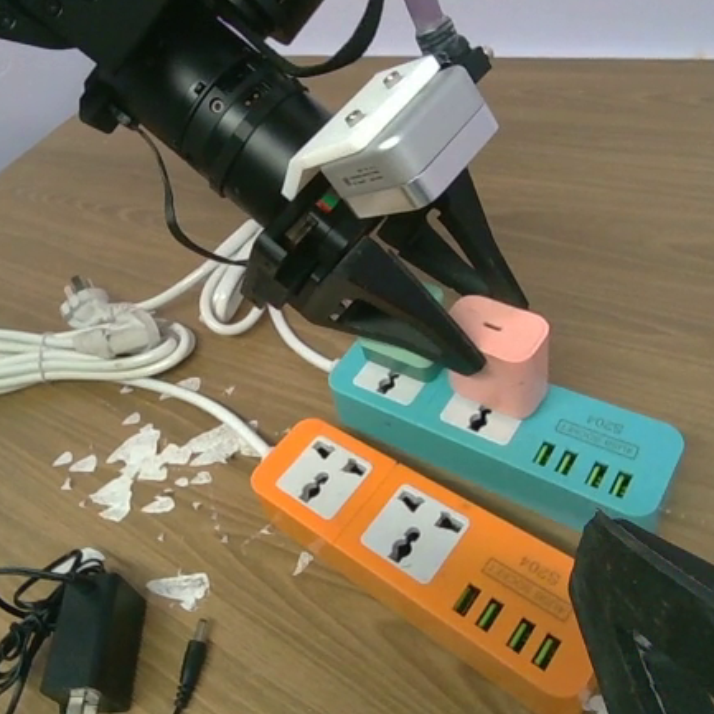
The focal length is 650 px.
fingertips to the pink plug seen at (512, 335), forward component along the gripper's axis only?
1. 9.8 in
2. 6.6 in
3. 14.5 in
2.
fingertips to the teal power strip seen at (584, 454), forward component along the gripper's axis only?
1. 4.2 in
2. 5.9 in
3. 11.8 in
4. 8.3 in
2.
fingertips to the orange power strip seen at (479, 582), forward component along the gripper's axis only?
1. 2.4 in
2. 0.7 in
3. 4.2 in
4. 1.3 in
3.
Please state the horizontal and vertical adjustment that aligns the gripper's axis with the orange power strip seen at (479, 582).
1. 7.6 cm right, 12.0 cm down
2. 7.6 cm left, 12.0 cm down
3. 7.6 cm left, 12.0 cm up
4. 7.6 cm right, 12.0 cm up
1.
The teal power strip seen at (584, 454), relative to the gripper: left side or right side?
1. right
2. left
1.
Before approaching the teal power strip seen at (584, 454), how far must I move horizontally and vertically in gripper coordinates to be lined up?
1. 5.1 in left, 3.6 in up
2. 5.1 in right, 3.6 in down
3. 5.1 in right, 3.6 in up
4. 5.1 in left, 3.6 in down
2.
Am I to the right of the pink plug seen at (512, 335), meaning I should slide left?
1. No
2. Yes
1.
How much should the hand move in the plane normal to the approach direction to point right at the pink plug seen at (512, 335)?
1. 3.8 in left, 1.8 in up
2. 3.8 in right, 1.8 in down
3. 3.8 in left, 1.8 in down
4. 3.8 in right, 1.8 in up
2.
